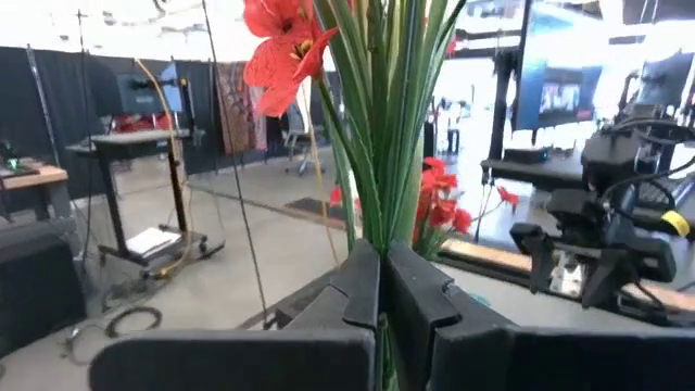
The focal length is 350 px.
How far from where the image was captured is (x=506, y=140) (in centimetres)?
135.7

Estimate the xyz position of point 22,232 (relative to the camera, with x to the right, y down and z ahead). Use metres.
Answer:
(-2.090, 0.216, 2.219)

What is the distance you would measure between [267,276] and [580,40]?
2354 millimetres

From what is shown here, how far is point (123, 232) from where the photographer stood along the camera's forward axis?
2.95 metres

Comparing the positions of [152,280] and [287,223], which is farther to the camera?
[287,223]

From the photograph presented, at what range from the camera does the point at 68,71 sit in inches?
118.80

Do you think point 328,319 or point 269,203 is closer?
point 328,319

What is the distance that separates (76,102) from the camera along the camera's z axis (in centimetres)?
306.4

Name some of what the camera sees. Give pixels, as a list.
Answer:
- red blossoms (280,43)

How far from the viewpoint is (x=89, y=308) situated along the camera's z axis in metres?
2.38

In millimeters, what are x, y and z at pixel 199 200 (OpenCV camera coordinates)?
(-2005, 18, 4660)

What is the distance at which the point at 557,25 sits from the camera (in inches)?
45.11

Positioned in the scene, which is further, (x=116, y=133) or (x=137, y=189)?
(x=137, y=189)

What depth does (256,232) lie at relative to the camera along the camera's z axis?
355.8 cm

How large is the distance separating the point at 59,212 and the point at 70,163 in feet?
2.55

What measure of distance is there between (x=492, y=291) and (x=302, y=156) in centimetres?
521.6

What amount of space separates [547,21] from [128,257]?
3.21 m

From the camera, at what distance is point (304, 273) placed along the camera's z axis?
2724mm
